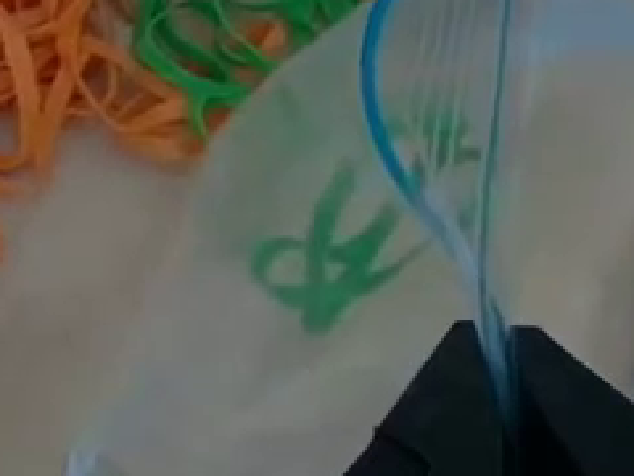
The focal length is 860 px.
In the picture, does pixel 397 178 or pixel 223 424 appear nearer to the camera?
pixel 223 424

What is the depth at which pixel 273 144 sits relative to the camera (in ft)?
1.042

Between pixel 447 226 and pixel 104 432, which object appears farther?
pixel 447 226

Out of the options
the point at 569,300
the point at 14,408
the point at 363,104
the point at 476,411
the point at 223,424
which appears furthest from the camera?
the point at 569,300

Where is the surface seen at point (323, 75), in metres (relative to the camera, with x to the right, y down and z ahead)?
(0.003, -0.062, 0.326)

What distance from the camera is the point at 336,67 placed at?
0.329m

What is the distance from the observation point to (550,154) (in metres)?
0.361

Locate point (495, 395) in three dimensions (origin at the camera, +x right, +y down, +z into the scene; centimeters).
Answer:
(1.7, 1.5, 8.0)

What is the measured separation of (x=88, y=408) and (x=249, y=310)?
0.062m

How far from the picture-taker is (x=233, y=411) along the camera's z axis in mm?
305

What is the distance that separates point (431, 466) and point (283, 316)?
0.247m

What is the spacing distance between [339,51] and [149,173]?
8.7 centimetres

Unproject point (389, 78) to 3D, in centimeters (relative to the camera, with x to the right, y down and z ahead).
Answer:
(2.9, -6.3, 33.6)

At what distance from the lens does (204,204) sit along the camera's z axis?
1.007 feet

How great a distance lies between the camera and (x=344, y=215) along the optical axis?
1.065 feet

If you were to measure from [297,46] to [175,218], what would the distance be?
7.9 centimetres

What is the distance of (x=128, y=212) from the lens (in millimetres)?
298

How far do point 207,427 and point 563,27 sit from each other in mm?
222

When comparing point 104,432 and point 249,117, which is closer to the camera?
point 104,432

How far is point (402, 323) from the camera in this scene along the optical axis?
32.9 cm

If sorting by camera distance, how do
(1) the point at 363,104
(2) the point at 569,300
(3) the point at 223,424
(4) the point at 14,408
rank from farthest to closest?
(2) the point at 569,300 → (1) the point at 363,104 → (3) the point at 223,424 → (4) the point at 14,408

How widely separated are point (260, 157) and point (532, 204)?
12.0 cm

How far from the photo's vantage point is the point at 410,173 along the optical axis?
0.336 meters
